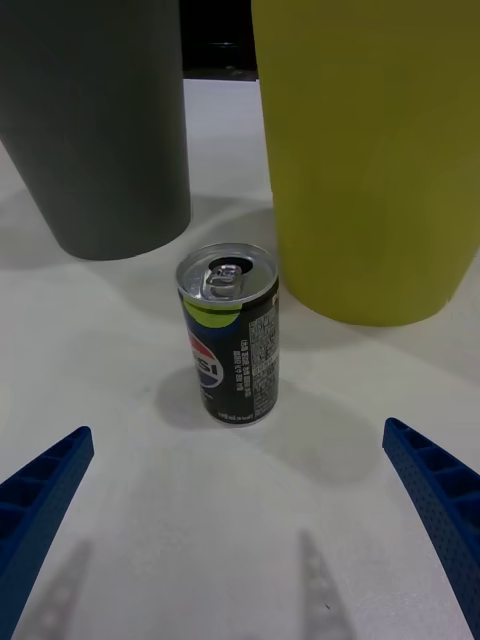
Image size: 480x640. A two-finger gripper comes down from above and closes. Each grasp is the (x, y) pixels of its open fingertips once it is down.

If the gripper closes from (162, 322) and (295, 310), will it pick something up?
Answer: Yes

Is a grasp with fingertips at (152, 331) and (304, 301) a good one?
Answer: Yes

